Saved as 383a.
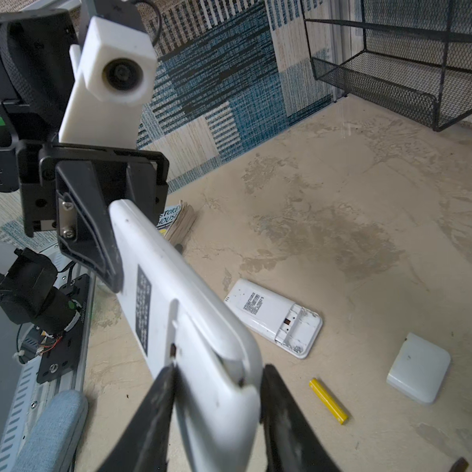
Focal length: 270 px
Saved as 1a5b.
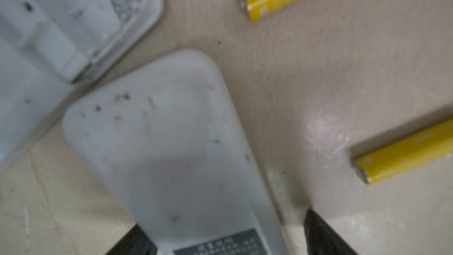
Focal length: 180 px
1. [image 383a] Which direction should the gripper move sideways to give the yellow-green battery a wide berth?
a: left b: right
a: left
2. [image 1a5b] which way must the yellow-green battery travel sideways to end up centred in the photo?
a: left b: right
a: left
